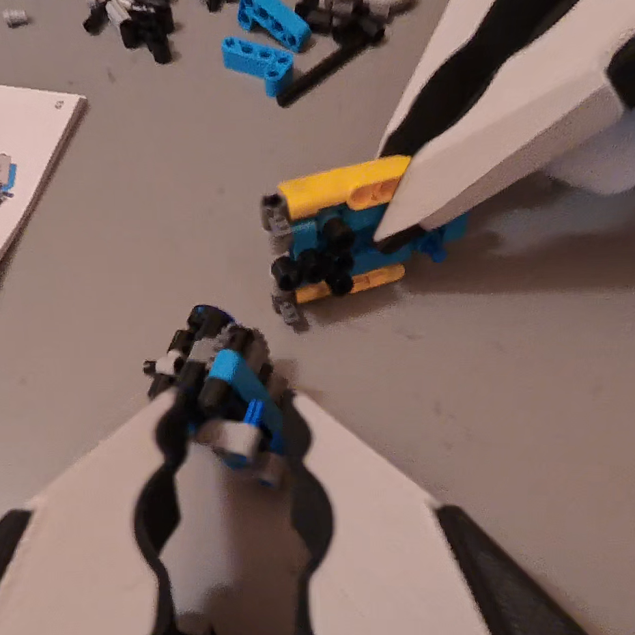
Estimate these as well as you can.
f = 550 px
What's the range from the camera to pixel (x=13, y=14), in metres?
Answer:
About 0.268 metres.
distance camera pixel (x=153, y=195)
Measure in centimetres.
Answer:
It's about 21.9 centimetres away.
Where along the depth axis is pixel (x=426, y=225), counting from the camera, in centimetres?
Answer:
It's 17.1 centimetres away.
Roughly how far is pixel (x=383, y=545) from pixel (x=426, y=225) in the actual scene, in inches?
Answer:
Estimated: 4.3 inches.
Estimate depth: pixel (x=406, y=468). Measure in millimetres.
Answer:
162 millimetres or so.
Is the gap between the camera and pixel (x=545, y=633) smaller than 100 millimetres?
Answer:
Yes
